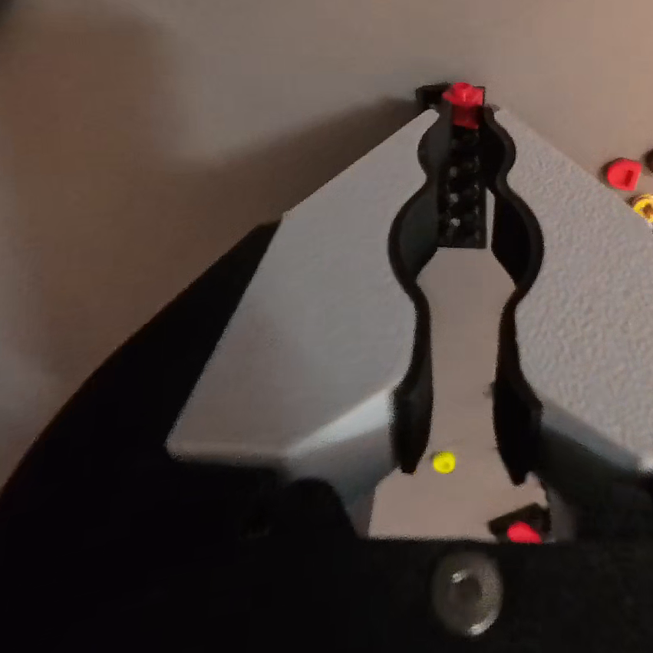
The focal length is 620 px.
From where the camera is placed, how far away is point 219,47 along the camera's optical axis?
0.16m

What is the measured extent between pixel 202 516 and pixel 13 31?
0.522 feet

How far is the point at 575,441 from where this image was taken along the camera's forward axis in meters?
0.07

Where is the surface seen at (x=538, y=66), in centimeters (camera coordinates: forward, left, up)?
(13.4, -5.1, 6.2)

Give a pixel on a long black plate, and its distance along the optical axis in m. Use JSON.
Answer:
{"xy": [467, 198], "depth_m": 0.146}

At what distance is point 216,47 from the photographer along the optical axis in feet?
0.52

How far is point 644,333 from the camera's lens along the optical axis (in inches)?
2.88

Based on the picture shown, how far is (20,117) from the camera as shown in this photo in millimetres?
193

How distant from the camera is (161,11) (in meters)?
0.16

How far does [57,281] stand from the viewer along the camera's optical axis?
23.5cm

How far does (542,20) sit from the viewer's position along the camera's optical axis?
12.6cm

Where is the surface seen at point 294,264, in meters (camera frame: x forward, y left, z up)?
(0.091, 0.004, 0.010)

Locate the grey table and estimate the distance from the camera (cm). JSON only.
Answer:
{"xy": [290, 34], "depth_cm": 14.9}
